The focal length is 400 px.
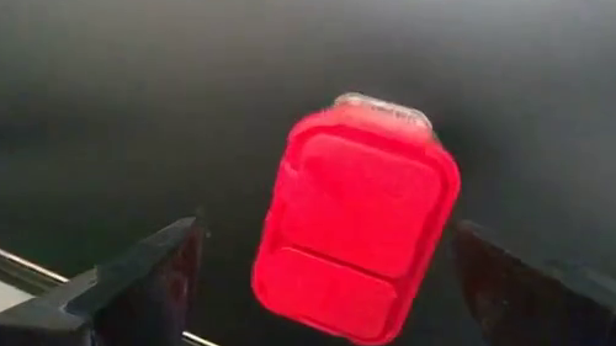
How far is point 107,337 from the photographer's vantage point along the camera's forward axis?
0.06 m

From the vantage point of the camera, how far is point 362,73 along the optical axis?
0.613 feet

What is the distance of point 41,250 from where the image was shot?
260 mm

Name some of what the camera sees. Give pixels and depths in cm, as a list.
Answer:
- red lid (359, 233): 11.6 cm

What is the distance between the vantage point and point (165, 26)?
0.658 feet

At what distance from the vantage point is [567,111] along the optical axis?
17.4 cm

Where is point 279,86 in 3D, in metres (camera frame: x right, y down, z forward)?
(-0.015, -0.043, 0.197)

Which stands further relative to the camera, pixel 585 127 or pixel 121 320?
pixel 585 127

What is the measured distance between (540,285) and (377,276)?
49 millimetres

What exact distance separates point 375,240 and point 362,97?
91mm

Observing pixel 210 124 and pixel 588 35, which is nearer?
pixel 588 35

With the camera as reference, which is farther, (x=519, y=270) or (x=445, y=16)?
(x=445, y=16)

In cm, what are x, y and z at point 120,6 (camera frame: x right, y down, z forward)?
(-9.9, -8.7, 20.2)

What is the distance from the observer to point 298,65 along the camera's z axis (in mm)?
192

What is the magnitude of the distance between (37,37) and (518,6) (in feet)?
0.81

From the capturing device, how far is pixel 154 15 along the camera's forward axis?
200mm

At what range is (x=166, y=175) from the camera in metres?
0.22

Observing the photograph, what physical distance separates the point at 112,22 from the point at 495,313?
0.22 meters
